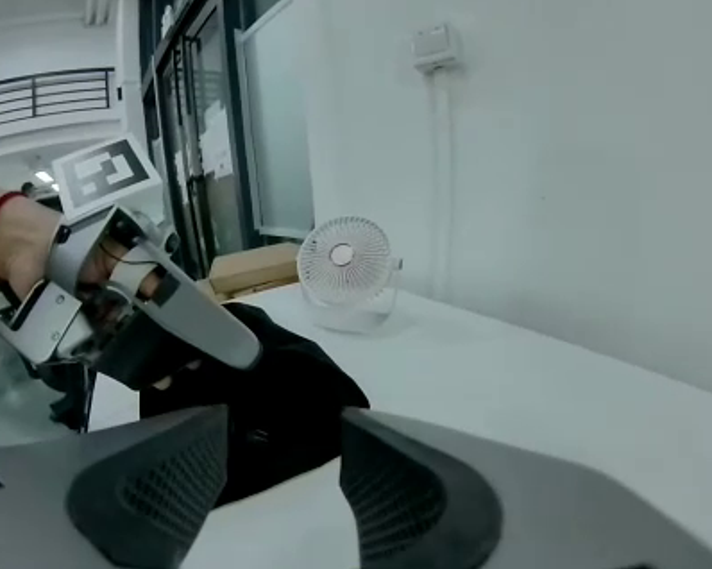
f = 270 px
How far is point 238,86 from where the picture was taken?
about 132.8 centimeters

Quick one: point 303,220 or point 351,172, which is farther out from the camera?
point 303,220

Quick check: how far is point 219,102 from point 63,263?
about 206.3 centimeters

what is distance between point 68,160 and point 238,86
about 175.3 centimeters

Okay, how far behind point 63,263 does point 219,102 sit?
about 142.0 centimeters

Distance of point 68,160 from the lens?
about 10.3 centimeters

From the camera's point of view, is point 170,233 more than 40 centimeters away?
no

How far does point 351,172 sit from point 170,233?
about 55.6 centimeters

